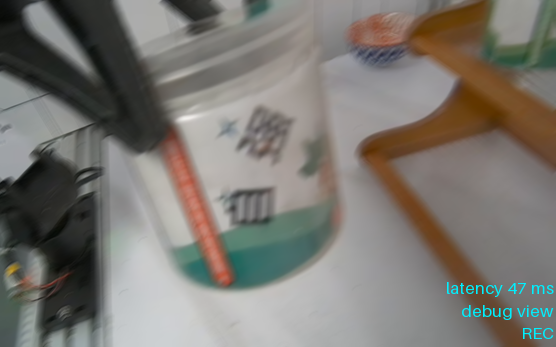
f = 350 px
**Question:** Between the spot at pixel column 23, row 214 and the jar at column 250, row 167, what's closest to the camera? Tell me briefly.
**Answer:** Should be the jar at column 250, row 167.

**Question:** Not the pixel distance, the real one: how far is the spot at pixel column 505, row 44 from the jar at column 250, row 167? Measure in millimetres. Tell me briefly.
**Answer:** Approximately 337 mm.

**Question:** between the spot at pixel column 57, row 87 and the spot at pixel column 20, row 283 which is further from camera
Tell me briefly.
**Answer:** Farther: the spot at pixel column 20, row 283

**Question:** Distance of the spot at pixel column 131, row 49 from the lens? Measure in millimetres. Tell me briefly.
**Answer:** 84 mm or so.

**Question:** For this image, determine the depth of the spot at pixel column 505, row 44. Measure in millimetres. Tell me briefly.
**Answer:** I'd estimate 354 mm.

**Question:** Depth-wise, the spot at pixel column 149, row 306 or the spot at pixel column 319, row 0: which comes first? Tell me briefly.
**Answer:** Should be the spot at pixel column 149, row 306.

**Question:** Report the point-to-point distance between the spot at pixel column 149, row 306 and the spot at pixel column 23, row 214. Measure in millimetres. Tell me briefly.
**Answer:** It's about 169 mm.

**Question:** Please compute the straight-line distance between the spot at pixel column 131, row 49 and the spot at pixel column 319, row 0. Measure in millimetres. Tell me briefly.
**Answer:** Estimated: 700 mm.

